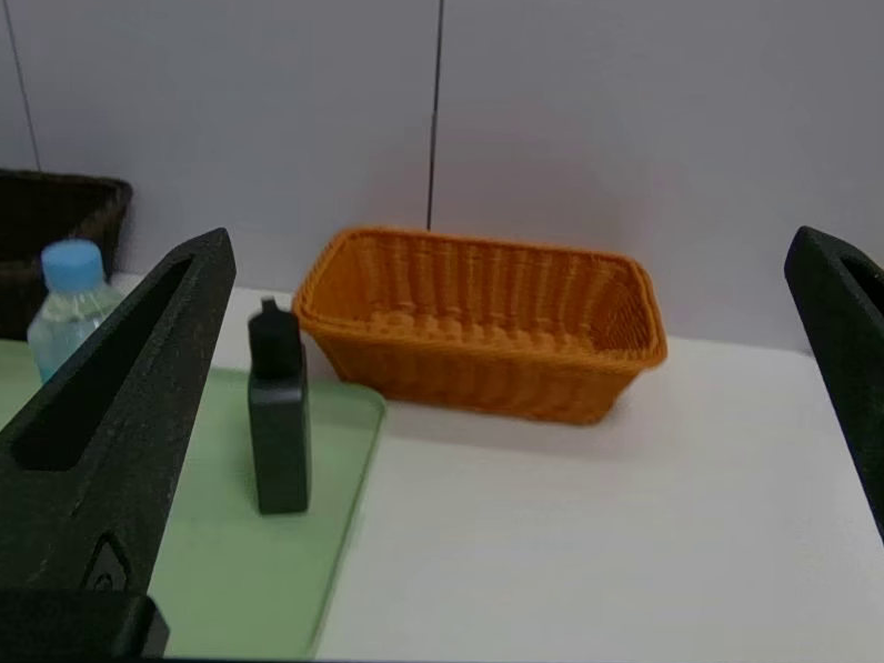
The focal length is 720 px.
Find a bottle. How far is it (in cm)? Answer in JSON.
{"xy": [81, 301], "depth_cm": 42.6}
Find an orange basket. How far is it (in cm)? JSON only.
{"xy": [486, 325], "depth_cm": 69.9}
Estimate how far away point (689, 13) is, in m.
0.575
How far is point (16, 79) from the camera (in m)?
0.681
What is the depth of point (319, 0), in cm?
60.9
